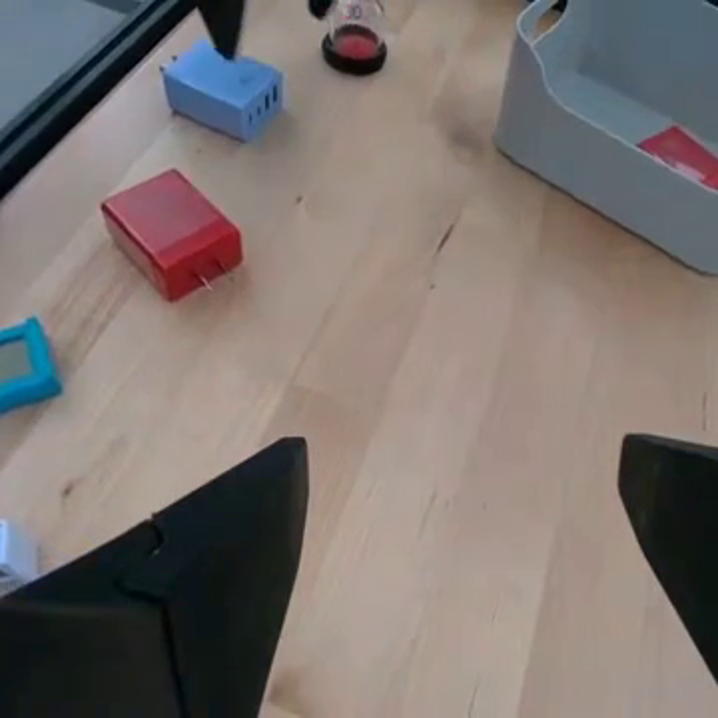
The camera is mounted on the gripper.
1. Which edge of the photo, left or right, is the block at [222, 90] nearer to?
Left.
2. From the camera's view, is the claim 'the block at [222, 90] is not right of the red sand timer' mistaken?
No.
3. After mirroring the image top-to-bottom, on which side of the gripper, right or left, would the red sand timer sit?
Left.
